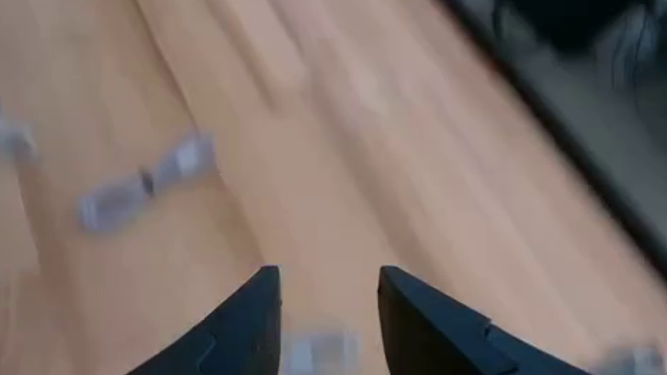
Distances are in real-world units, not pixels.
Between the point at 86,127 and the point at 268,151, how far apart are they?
0.476 ft

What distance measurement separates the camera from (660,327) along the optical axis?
0.46 m

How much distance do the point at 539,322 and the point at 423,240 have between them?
0.400 ft

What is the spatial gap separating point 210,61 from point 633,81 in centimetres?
281.4

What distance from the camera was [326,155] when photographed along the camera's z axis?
1.359 ft

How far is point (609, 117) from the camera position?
2414mm

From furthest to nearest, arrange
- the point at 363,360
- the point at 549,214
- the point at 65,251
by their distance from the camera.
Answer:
1. the point at 549,214
2. the point at 363,360
3. the point at 65,251

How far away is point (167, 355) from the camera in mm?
61

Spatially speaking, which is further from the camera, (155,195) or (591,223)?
(591,223)

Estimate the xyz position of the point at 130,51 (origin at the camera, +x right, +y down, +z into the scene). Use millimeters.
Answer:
(-178, -120, 390)

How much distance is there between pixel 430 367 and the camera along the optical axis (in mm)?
77

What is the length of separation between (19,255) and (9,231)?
0.061 ft

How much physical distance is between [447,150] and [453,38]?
0.620 ft

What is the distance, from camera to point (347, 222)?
15.15 inches

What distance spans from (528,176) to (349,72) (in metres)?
0.22

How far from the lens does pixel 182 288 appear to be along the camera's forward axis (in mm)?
302

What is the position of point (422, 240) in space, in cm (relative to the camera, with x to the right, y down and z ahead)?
(7.6, 4.6, 40.6)

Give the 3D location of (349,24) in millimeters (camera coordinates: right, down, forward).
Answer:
(16, -184, 527)

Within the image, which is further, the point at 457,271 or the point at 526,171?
the point at 526,171

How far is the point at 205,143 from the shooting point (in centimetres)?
34.4

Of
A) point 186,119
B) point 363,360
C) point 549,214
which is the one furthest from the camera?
point 549,214

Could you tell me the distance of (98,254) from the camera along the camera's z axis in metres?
0.29
